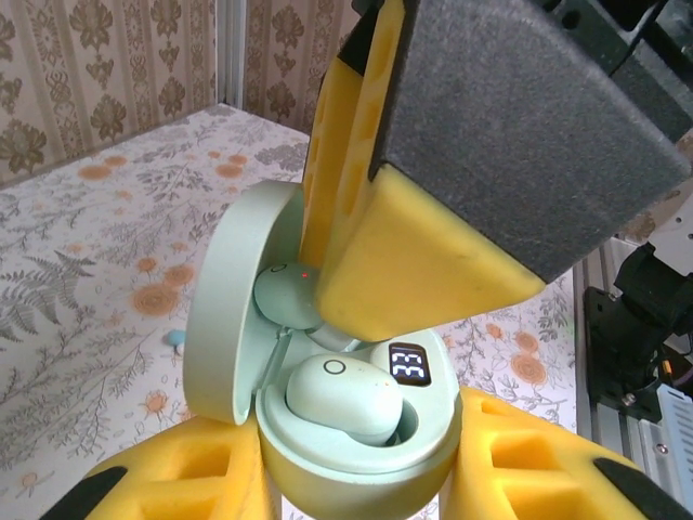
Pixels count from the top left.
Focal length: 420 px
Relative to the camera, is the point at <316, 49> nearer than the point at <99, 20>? No.
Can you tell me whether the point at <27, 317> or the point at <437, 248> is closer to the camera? The point at <437, 248>.
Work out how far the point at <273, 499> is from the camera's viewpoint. Roughly 3.1 in.
